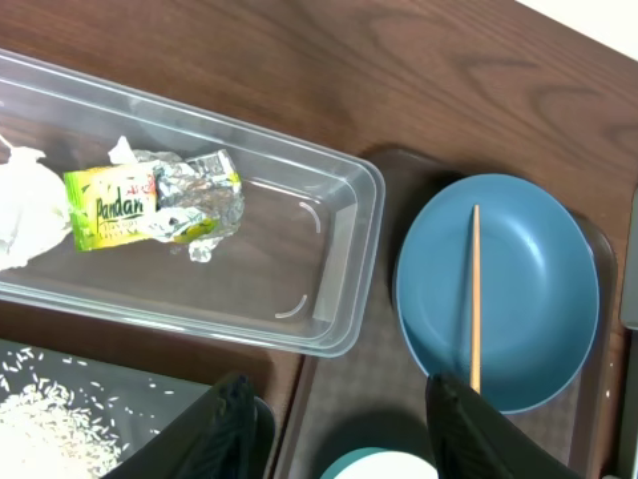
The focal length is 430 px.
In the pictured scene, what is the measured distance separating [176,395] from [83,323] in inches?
3.45

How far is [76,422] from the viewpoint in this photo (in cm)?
31.6

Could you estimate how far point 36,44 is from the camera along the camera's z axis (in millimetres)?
344

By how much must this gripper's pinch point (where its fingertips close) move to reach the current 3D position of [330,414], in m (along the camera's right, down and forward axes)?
(0.007, 0.112, 0.264)

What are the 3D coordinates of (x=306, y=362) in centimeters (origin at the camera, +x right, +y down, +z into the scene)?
(-1.0, 10.2, 35.9)

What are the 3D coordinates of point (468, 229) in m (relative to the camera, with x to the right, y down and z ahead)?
(0.143, -0.010, 0.407)

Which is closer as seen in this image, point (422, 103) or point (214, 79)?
point (214, 79)

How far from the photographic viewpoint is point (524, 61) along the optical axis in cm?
45.6

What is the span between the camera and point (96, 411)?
0.319 m

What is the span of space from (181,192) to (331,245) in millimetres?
132

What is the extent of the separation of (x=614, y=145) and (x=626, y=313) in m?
0.187

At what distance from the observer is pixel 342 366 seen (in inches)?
14.44

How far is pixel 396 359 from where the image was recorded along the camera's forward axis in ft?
1.244

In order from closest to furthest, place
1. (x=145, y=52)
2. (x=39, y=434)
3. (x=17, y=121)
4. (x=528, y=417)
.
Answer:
1. (x=39, y=434)
2. (x=17, y=121)
3. (x=145, y=52)
4. (x=528, y=417)

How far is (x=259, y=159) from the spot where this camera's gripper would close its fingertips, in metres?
0.245

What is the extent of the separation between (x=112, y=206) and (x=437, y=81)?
0.319 metres

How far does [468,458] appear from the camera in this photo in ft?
0.221

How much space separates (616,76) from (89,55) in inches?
21.60

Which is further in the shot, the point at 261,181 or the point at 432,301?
the point at 432,301

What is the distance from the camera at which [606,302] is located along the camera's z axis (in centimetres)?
42.8

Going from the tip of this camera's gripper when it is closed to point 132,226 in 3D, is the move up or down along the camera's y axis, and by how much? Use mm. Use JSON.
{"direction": "up", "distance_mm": 43}

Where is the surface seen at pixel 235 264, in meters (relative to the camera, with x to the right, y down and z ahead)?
(-0.068, 0.020, 0.358)

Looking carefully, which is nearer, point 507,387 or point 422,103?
point 507,387

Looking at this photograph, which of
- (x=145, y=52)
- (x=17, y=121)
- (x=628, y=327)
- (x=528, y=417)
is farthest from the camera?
(x=628, y=327)

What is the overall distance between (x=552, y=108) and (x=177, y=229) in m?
0.418

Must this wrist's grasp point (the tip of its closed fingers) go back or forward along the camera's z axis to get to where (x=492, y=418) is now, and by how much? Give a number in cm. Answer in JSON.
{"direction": "back", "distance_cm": 2.7}

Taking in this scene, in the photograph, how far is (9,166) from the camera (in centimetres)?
29.3
